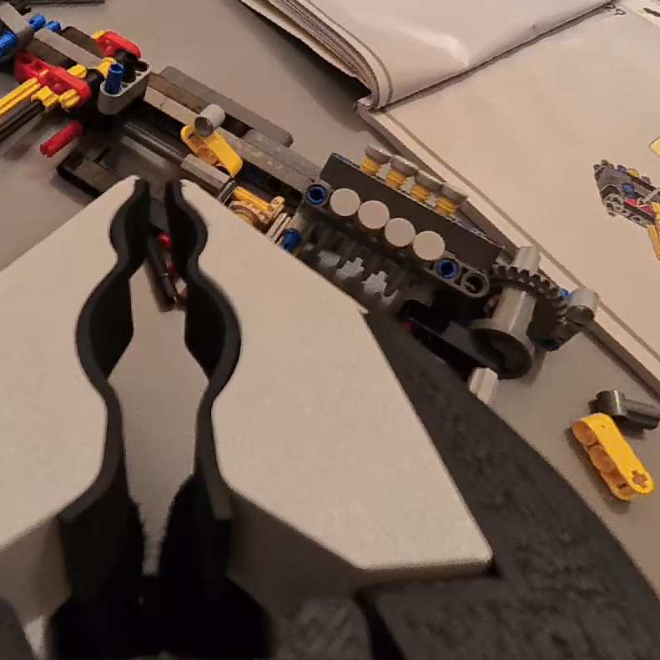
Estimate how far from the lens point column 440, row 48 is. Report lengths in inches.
10.8

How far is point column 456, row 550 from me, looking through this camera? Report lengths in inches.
2.9

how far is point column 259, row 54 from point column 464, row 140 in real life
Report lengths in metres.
0.086

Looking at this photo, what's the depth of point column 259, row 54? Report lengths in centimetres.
26.0

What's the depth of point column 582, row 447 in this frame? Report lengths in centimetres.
22.3

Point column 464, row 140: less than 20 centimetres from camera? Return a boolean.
False

